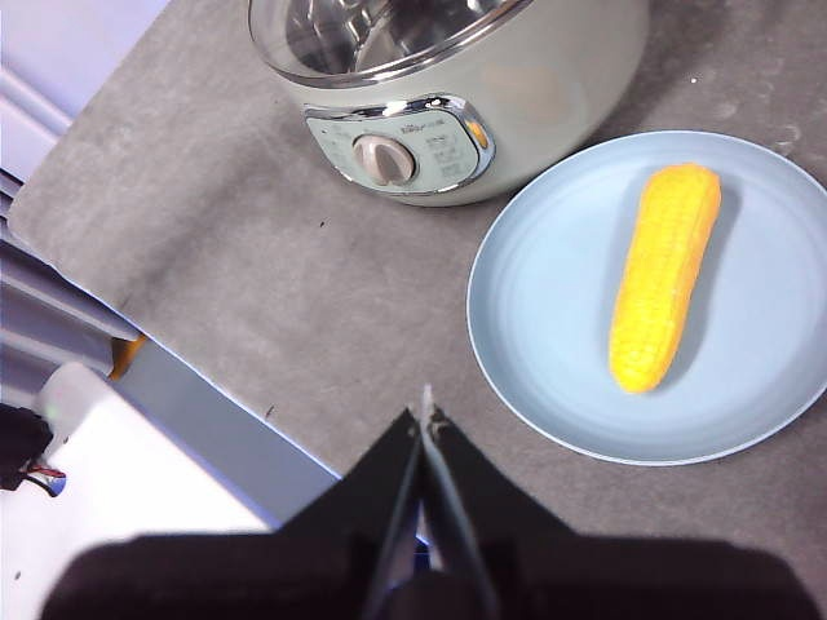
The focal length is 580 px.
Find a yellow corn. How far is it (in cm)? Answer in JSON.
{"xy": [666, 274], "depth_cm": 29.9}
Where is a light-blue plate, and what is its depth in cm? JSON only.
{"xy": [543, 258], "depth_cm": 37.4}
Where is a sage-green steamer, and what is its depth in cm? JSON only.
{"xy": [517, 78], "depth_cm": 31.7}
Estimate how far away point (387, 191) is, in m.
0.385
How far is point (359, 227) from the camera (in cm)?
46.0
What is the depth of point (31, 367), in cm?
149.2
